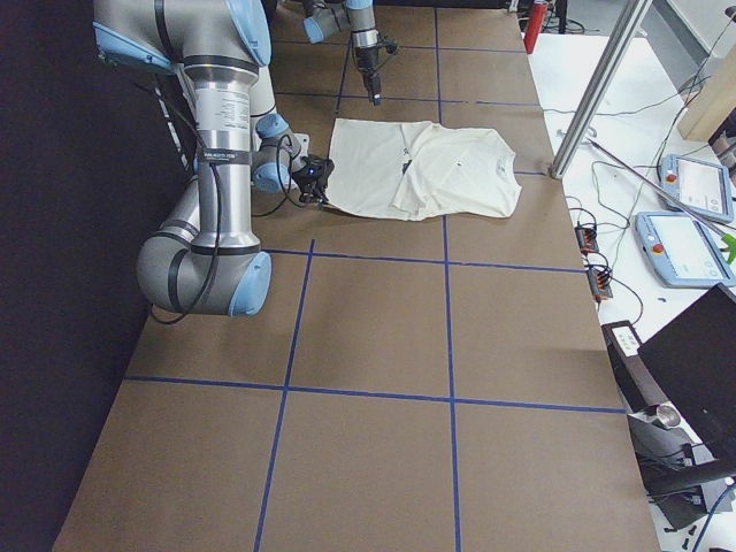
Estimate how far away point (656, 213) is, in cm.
146.4
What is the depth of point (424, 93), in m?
1.72
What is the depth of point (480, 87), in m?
1.75
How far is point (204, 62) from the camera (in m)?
0.63
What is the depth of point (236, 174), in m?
0.69
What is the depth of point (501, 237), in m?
1.29
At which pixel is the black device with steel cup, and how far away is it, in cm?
(674, 465), 97.8 cm
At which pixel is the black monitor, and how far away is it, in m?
(691, 360), 0.868 m
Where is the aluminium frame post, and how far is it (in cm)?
(596, 94), 117.2 cm
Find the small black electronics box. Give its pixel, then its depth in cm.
(585, 236), 137.7 cm
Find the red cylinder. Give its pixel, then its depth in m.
(538, 16), 1.960 m
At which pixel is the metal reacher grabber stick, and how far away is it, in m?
(720, 222), 1.445 m
